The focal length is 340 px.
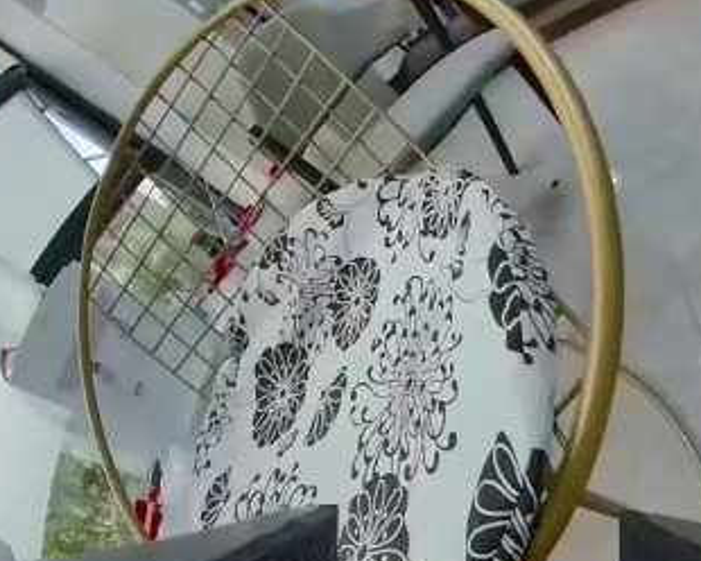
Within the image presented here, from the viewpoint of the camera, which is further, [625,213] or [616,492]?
[625,213]

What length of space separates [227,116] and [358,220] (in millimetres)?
1475

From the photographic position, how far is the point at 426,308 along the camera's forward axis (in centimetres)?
21.6

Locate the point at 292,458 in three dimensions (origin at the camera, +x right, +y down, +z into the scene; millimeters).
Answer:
(-57, 150, 285)

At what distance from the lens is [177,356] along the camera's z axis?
0.826 metres

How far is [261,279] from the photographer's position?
1.261 ft

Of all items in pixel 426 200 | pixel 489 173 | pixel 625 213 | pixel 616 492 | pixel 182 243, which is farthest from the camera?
pixel 182 243

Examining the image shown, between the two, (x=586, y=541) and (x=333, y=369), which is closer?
(x=333, y=369)

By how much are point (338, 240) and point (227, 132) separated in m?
1.497

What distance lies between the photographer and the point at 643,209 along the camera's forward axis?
56.8 cm

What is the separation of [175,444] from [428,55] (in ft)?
7.849

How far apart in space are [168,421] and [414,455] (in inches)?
30.13

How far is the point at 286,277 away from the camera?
36.9 centimetres

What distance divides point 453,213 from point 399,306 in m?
0.078

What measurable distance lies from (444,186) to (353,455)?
201 millimetres

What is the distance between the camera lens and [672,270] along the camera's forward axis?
17.71 inches

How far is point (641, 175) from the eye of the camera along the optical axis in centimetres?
61.8

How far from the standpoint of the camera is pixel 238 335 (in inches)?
15.89

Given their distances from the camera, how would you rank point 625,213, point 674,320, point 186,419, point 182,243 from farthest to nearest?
point 182,243
point 186,419
point 625,213
point 674,320

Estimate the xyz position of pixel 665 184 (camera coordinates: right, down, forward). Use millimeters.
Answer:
(666, -256, 549)

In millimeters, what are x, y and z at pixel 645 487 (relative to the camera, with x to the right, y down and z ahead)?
(418, 304, 316)

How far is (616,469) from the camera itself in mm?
368

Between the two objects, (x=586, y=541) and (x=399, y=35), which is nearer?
(x=586, y=541)
